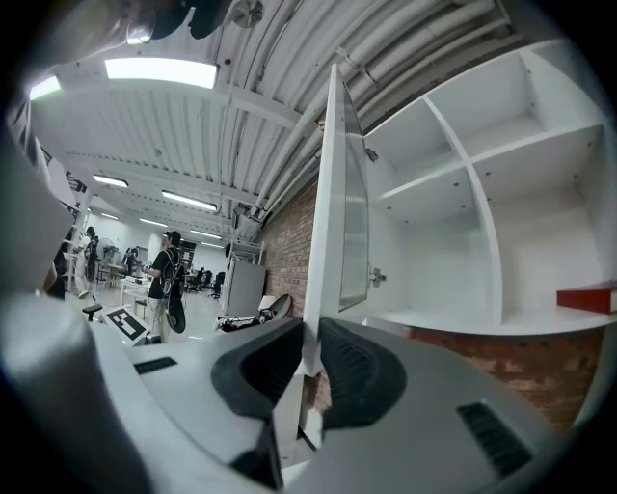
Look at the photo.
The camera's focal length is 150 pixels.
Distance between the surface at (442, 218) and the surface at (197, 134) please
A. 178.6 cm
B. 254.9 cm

B.

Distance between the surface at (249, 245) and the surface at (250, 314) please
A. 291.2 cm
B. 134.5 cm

B.

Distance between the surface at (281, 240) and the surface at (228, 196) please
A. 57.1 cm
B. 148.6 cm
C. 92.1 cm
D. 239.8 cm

B.

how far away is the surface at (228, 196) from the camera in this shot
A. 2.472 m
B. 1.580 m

A.

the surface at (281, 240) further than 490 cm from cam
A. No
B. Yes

A.

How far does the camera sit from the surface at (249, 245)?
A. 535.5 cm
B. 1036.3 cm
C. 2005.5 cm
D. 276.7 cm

D.

